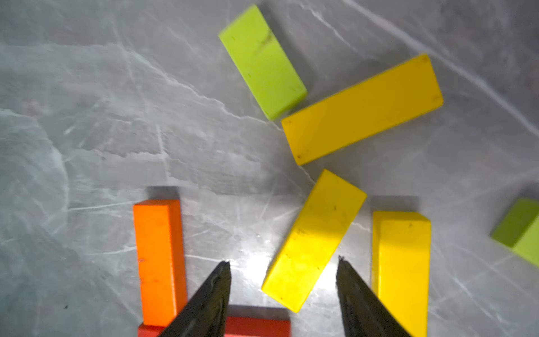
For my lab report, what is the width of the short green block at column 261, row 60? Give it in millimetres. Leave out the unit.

30

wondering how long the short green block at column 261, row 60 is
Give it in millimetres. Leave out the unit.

63

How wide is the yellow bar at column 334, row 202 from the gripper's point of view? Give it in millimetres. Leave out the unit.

31

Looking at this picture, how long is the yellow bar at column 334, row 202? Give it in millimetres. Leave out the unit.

90

